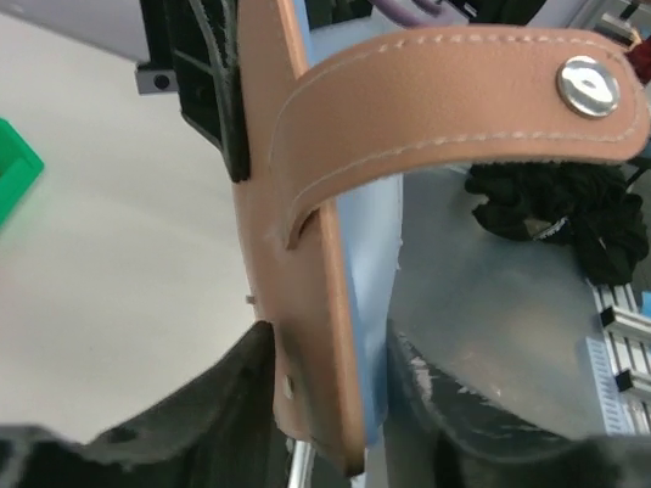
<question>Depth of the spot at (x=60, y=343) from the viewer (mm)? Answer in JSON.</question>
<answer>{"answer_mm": 521}</answer>
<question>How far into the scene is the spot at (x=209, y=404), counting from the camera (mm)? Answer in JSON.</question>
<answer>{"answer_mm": 87}</answer>
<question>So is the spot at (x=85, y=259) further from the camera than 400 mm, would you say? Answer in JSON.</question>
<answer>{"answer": true}</answer>
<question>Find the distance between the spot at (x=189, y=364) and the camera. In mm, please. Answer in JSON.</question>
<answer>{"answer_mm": 553}</answer>
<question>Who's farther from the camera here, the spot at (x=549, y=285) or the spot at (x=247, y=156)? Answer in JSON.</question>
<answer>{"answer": "spot at (x=549, y=285)"}</answer>
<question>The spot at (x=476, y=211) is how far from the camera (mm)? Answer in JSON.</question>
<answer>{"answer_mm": 867}</answer>
